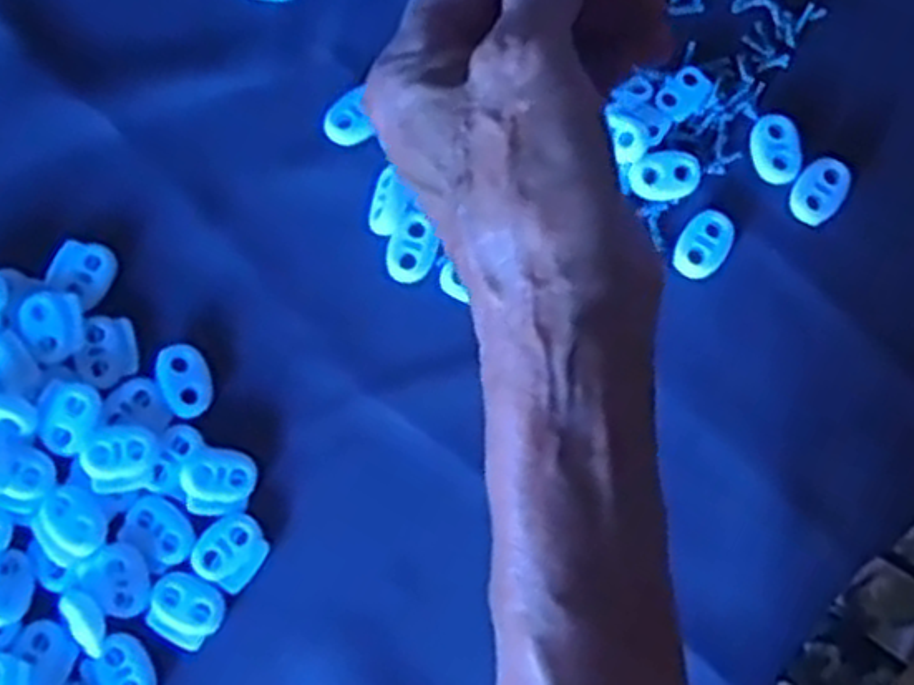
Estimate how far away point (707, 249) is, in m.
0.371
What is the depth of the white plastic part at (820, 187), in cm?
37.7
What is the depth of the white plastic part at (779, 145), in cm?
37.9
